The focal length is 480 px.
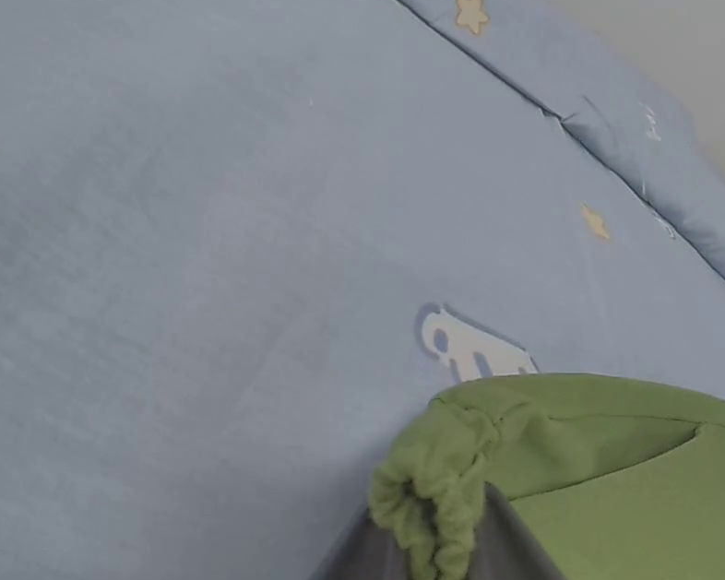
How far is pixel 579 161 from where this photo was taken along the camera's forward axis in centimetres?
36.8

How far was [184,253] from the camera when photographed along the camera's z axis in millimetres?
105

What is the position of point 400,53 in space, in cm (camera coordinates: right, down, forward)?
(1.9, -13.4, 25.0)

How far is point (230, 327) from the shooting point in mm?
103

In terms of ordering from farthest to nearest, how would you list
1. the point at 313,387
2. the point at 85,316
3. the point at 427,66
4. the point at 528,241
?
the point at 427,66
the point at 528,241
the point at 313,387
the point at 85,316

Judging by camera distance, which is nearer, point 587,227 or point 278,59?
point 278,59

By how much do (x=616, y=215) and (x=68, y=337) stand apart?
0.375 meters

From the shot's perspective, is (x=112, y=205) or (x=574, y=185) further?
(x=574, y=185)

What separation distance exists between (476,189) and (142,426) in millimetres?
172

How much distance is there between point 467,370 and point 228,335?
0.239 ft

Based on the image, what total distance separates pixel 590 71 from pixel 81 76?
430 mm

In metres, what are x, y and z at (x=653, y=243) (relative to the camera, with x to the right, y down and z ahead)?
(0.258, -0.037, 0.377)

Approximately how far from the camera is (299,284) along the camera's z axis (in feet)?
0.396

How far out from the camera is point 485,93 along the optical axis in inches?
12.08

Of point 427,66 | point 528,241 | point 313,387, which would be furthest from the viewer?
point 427,66

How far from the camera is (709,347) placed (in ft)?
1.052

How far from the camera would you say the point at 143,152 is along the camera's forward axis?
111 mm

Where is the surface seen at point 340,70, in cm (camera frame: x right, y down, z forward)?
(-1.1, -9.4, 19.4)

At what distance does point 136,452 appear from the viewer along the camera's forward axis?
0.260ft

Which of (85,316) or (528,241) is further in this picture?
(528,241)

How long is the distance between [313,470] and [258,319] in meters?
0.035

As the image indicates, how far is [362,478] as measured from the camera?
4.07 inches

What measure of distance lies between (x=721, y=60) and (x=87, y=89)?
1.842m
